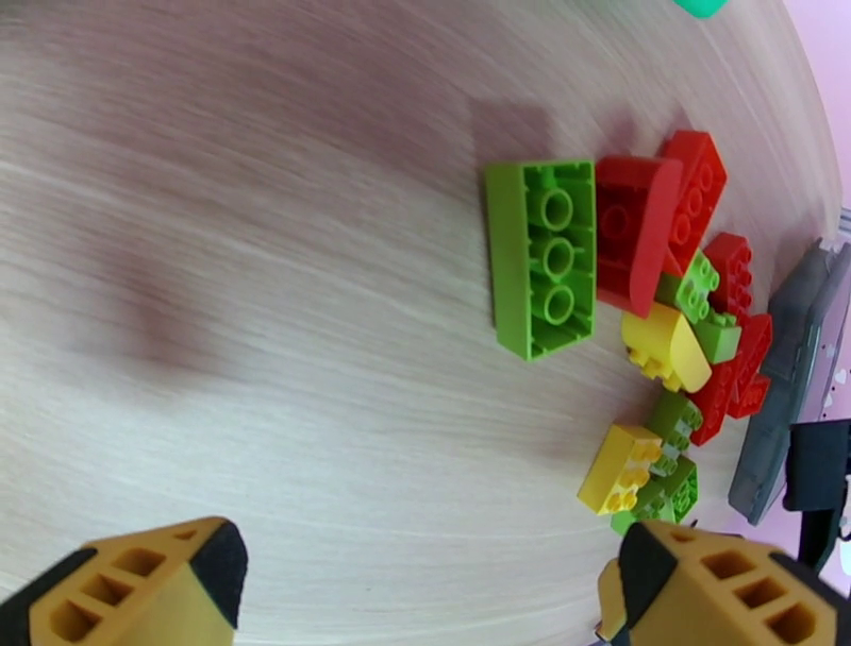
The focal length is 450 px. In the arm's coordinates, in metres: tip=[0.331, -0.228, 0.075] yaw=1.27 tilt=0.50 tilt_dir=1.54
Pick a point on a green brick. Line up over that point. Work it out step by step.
Green brick: pixel (541, 203)
Spot straight below the gripper: (341, 415)
Gap right in the image ≈ 0.059 m
Gap up in the image ≈ 0.069 m
Image right, in the arm's axes = (cos(yaw), sin(yaw)) = (cos(1.27), sin(1.27)) = (0.296, 0.955)
Image up, in the arm's axes = (-sin(yaw), cos(yaw)) = (-0.955, 0.296)
Move = gap right * image right + gap up * image up = 0.059 * (0.296, 0.955) + 0.069 * (-0.955, 0.296) = (-0.048, 0.077) m
Goal = tip + move = (0.331, -0.228) + (-0.048, 0.077) = (0.283, -0.151) m
Length of the move = sqrt((-0.048)^2 + 0.077^2) = 0.091 m
Lined up to begin with (within 0.02 m)? 0.091 >= 0.02, so no
